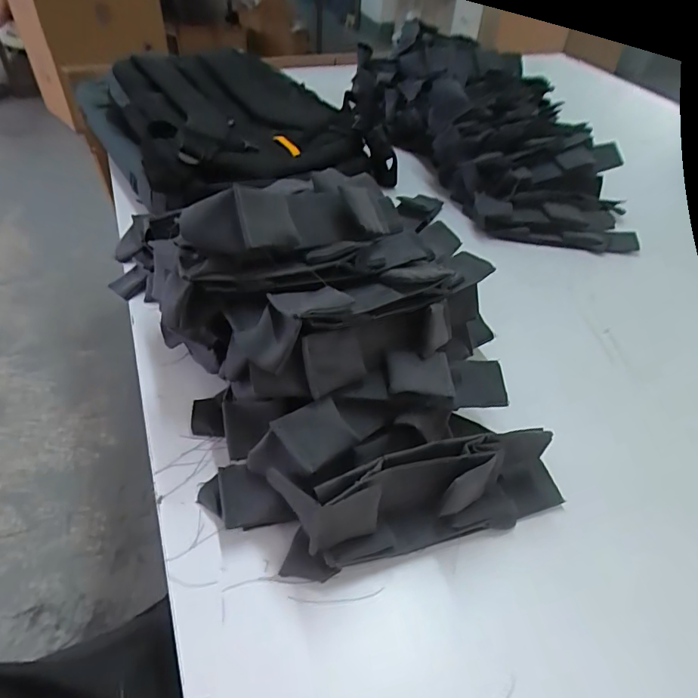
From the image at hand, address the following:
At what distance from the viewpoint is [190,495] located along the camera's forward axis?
0.38m

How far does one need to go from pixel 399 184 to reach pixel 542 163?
0.21 metres

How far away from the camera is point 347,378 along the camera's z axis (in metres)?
0.37

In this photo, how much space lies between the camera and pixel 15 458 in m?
1.31

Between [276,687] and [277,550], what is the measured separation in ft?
0.27

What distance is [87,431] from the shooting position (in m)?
1.38

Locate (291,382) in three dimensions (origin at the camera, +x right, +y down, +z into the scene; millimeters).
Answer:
(-41, 24, 352)

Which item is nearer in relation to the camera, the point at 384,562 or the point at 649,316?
the point at 384,562

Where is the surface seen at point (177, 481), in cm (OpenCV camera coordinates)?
(-13.6, 10.5, 38.8)

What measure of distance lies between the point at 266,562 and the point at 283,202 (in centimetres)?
26.7

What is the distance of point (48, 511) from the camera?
1192 millimetres

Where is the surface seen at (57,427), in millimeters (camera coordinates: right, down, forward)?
(-835, 226, 1400)

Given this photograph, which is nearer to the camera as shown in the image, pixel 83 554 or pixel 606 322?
pixel 606 322

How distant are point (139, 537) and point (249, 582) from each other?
0.96 m

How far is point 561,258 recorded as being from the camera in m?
0.66

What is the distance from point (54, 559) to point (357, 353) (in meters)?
1.10

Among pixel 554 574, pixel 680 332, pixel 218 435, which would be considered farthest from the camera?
pixel 680 332

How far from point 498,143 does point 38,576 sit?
4.089ft

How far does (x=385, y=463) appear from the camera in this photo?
0.33m

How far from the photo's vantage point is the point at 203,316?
364 mm

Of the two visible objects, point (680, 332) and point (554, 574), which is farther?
point (680, 332)

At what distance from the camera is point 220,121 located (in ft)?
2.52

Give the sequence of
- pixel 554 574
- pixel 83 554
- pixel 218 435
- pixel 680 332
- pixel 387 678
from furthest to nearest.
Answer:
pixel 83 554
pixel 680 332
pixel 218 435
pixel 554 574
pixel 387 678
